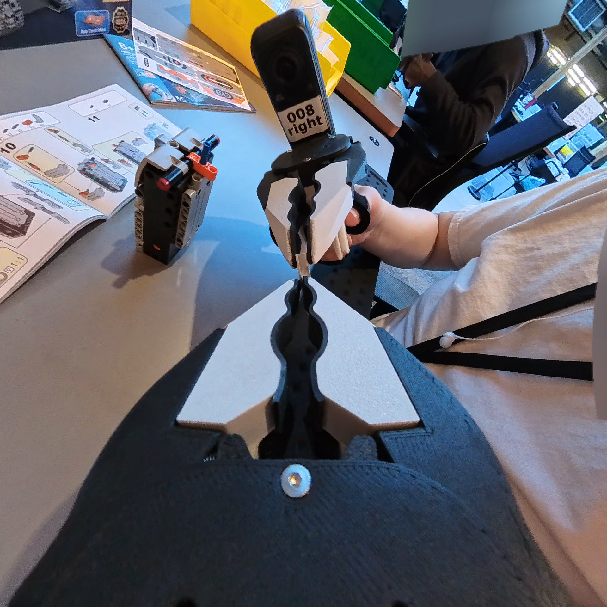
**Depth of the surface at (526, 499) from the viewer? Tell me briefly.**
0.202 m.

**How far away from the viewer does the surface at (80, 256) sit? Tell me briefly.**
Maybe 0.227 m.

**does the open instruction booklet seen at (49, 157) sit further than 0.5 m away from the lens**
no

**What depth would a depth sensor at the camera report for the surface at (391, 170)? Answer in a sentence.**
It's about 1.184 m away.

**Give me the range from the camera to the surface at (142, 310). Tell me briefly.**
0.233 m from the camera.

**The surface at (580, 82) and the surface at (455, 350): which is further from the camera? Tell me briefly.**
The surface at (580, 82), by depth.

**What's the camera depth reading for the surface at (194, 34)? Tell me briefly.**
About 0.475 m.

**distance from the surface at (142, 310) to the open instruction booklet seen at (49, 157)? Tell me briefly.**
Approximately 0.173 m.

